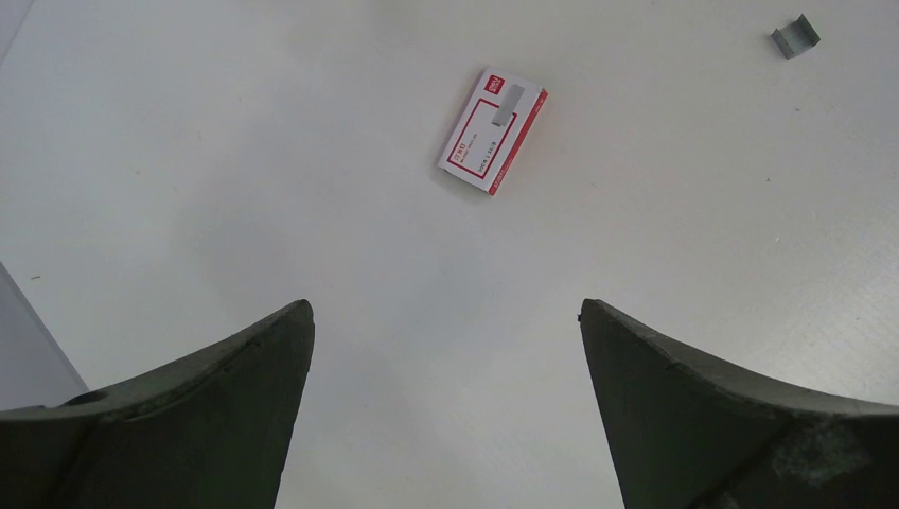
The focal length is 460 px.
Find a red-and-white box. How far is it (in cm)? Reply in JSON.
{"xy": [507, 100], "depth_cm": 27.2}
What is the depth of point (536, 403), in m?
0.269
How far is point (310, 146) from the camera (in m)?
0.324
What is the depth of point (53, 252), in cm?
40.8
